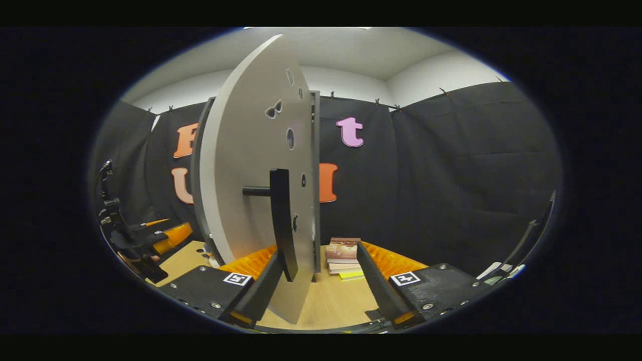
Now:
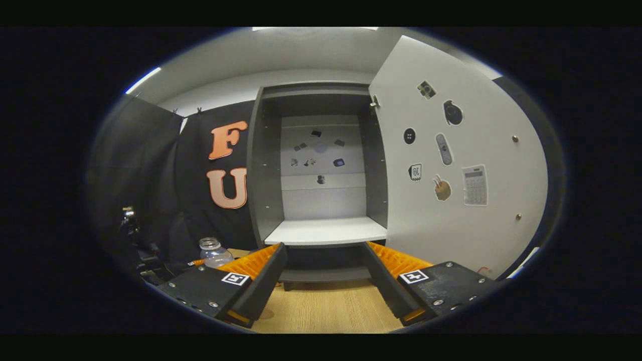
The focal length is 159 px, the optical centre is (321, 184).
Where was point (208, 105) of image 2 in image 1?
[179, 103]
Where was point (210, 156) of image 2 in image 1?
[175, 155]
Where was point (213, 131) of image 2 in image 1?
[179, 130]
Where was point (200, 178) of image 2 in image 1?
[167, 175]
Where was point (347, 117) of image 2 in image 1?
hidden
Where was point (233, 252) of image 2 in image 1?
[194, 243]
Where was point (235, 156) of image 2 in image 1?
[195, 155]
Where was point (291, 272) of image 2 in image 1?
hidden
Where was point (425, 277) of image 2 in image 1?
on the gripper
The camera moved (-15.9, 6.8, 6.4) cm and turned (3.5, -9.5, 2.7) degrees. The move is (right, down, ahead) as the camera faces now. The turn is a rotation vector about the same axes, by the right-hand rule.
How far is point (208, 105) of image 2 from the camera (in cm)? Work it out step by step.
Match in image 1: (179, 103)
Lens distortion: too large to triangulate
Depth ≈ 90.8 cm
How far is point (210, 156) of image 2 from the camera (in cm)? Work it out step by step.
Match in image 1: (175, 155)
Lens distortion: too large to triangulate
Depth ≈ 82.2 cm
